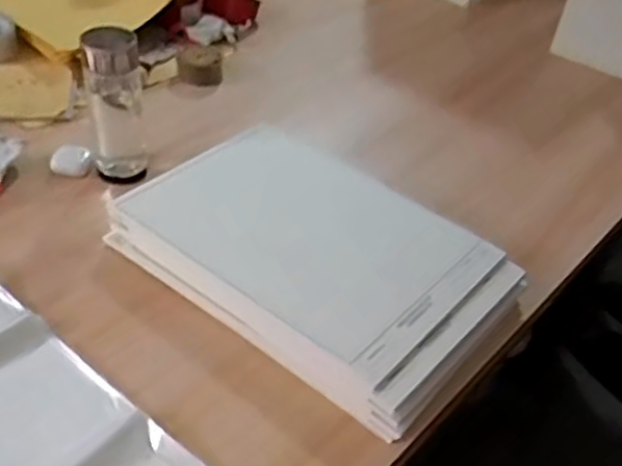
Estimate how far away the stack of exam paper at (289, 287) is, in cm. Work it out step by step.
Edges: (124, 193), (427, 409)
Actual size ≈ 41.0 cm
Size in pixels = √((427 - 124)² + (409 - 193)²) = 372 px
Focal length ≈ 710 px
Depth = focal length × actual size / size in pixels = 710 × 41.0 / 372 = 78.3 cm
